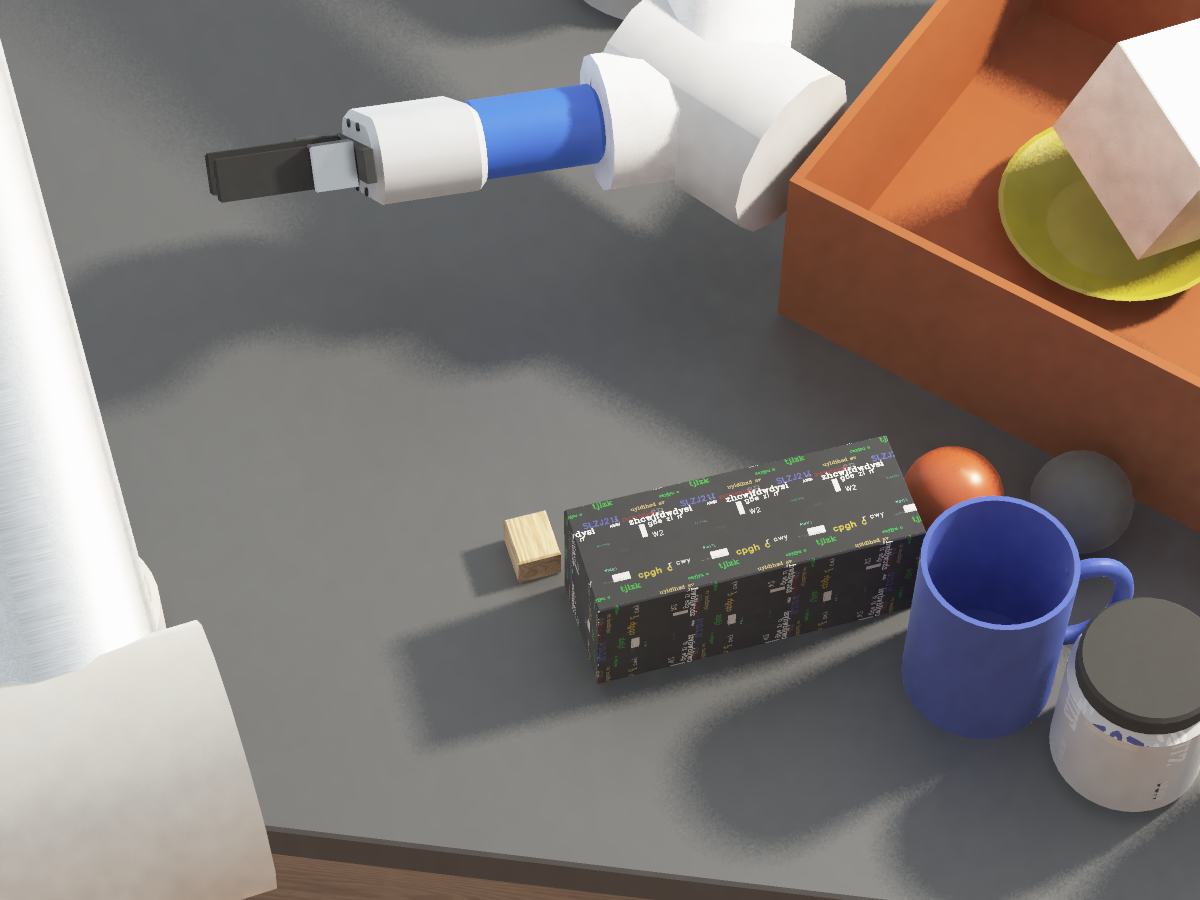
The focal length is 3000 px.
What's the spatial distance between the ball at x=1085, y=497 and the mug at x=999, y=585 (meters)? 0.07 m
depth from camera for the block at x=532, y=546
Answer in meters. 1.63 m
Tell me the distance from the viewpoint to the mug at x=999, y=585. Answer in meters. 1.61 m
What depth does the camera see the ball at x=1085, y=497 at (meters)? 1.62 m
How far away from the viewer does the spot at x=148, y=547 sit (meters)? 1.66 m
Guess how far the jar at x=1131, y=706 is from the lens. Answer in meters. 1.49 m
